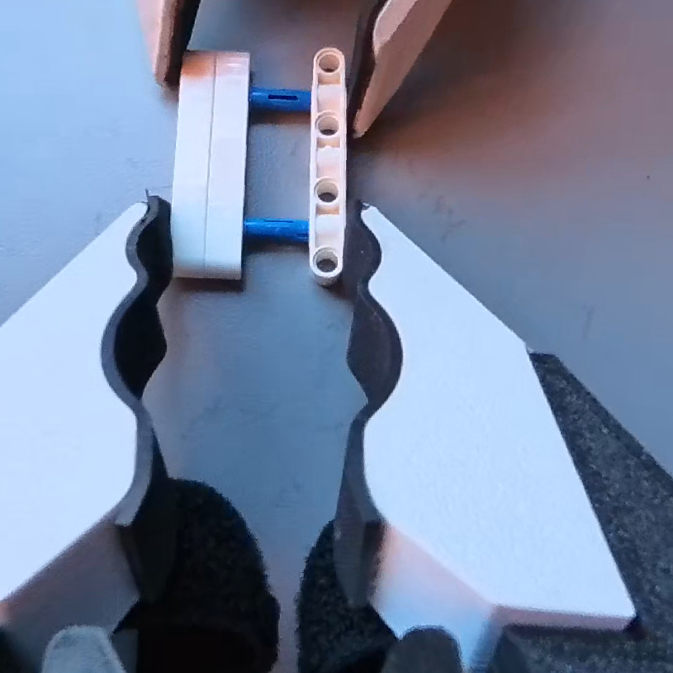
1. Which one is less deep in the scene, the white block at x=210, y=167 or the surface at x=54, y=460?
the surface at x=54, y=460
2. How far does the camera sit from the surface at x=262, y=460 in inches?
5.6 inches
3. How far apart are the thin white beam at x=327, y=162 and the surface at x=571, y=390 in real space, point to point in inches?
3.2 inches
